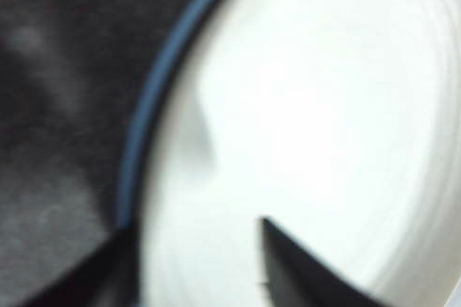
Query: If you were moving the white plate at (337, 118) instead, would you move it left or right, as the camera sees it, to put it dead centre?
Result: left
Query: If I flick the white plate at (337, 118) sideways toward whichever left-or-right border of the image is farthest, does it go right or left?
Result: left
